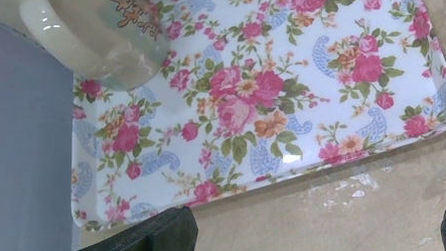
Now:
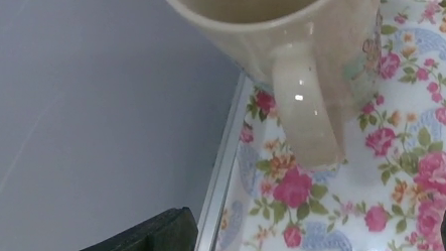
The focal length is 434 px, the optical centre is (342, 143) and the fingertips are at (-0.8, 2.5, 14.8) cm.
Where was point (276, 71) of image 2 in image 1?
[21, 10]
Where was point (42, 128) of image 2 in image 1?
out of view
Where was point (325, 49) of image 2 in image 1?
out of view
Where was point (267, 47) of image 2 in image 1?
out of view
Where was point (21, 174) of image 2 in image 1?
out of view
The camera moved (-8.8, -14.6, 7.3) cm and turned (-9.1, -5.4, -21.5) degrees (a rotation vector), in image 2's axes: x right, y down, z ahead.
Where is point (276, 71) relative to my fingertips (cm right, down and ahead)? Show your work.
Same point in image 1: (21, 10)
Lens distortion: small
With the camera's turn undone = (21, 10) rotated by (9.1, 5.4, 21.5) degrees = (140, -165)
Disparity in y = -165 - 71 = -236 px
Pixels from centre = -165 - 143 = -308 px
Depth = (focal length * move down - pixels from centre * move ahead) / disparity = (434 * (-14.6) - (-308) * 7.3) / (-236) = (-6336.4 - (-2248.4)) / (-236) = -4088 / (-236) = 17.3 cm
Right of the camera = (x - centre x) * depth / focal length = (276 - 342) * 17.3 / 434 = -2.6 cm
Down from the camera = (y - centre y) * depth / focal length = (71 - 143) * 17.3 / 434 = -2.9 cm
From the fingertips = (right, down, depth) - fingertips = (-2.6, -2.9, 17.3) - (-0.8, 2.5, 14.8) = (-1.8, -5.4, 2.5) cm
Between the fingers? no
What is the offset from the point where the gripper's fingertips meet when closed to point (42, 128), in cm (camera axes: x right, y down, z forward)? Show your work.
Same point in image 1: out of view, so can't triangulate
Estimated depth ~ 19.7 cm
Right of the camera ~ -13.8 cm
Down from the camera ~ -0.7 cm
From the fingertips = (right, down, depth) - fingertips = (-13.8, -0.7, 19.7) - (-0.8, 2.5, 14.8) = (-13.0, -3.2, 4.9) cm
Between the fingers? no
